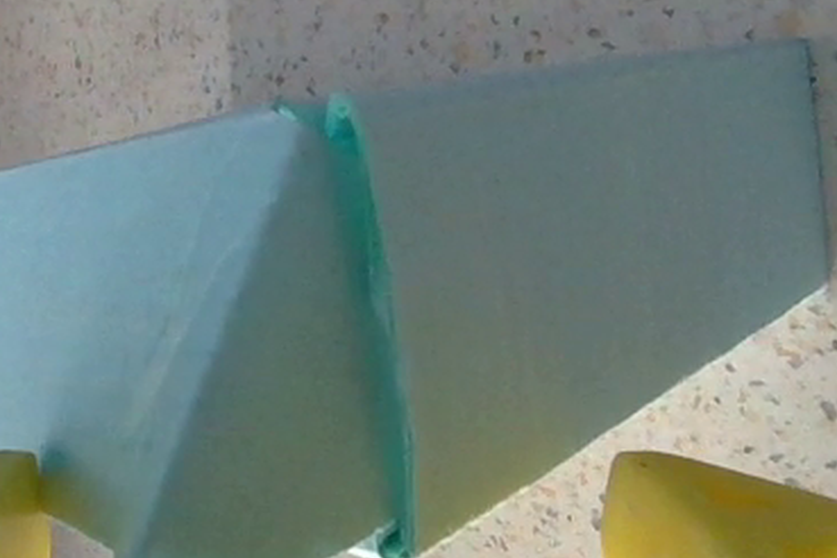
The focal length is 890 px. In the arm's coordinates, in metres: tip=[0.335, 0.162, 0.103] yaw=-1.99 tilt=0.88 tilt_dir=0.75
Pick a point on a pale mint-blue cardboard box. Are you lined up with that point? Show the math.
Pale mint-blue cardboard box: at (289, 334)
Where the gripper would land if it went straight down: (327, 497)
Gap right in the picture ≈ 0.008 m, after correcting for the viewing angle (in raw pixels, the point is left of the landing spot)
Gap up in the picture ≈ 0.022 m
Picture right, in the arm's axes = (cos(yaw), sin(yaw)) = (cos(-1.99), sin(-1.99)) = (-0.407, -0.913)
Picture up, in the arm's axes = (-sin(yaw), cos(yaw)) = (0.913, -0.407)
Move = gap right × picture right + gap up × picture up = 0.008 × (-0.407, -0.913) + 0.022 × (0.913, -0.407) = (0.017, -0.016) m
Goal = tip + move = (0.335, 0.162) + (0.017, -0.016) = (0.352, 0.146) m
Distance to move = √(0.017² + (-0.016)²) = 0.023 m
Lined up (within 0.02 m)? 0.023 ≥ 0.02, so no
